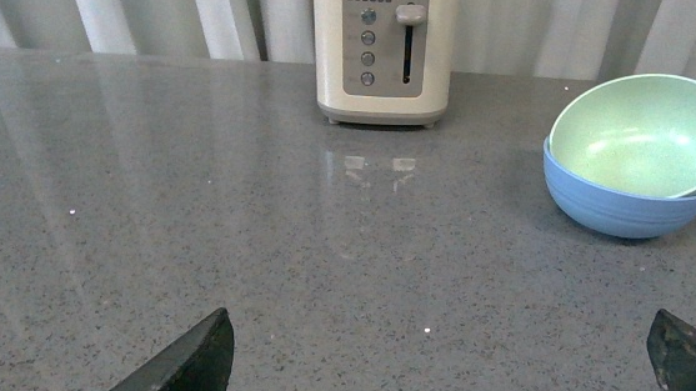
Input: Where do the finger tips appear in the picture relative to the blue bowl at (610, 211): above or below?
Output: below
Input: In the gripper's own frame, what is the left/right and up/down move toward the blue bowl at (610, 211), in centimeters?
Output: 16.1 centimeters right, then 11.4 centimeters down
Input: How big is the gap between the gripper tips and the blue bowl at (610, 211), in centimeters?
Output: around 32.3 centimeters
